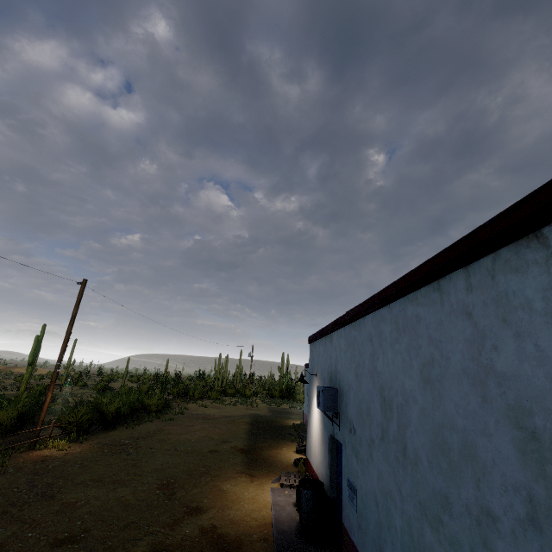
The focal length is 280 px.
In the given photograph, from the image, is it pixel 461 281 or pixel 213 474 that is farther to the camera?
pixel 213 474

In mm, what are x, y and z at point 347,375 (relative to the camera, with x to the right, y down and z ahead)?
(1623, 2273, 6297)

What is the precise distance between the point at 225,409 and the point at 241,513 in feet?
74.5

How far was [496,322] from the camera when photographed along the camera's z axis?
2.39 meters

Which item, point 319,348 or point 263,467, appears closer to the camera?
point 319,348

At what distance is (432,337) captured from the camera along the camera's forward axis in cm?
327

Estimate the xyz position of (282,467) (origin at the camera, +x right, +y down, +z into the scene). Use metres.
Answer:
(0.26, 7.60, 10.93)

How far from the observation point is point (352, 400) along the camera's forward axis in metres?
5.81

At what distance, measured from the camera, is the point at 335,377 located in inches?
287

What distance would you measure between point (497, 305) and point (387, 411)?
8.44ft

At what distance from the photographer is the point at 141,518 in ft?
22.1

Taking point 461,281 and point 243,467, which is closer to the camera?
point 461,281

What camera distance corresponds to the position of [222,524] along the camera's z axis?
22.3ft

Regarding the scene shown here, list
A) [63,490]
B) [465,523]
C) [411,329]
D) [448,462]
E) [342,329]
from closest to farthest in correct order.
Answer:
1. [465,523]
2. [448,462]
3. [411,329]
4. [342,329]
5. [63,490]

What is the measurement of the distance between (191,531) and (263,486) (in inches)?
129

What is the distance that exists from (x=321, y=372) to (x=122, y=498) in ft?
21.6

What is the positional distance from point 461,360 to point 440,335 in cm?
40

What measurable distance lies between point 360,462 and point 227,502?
16.9 feet

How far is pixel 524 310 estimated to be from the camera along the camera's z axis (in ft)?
7.02

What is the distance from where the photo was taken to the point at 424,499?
3143 mm

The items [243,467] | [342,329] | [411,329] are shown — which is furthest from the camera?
[243,467]

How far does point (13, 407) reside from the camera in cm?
1416

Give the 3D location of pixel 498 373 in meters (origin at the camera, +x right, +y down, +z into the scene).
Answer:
(1.87, 0.82, 2.33)
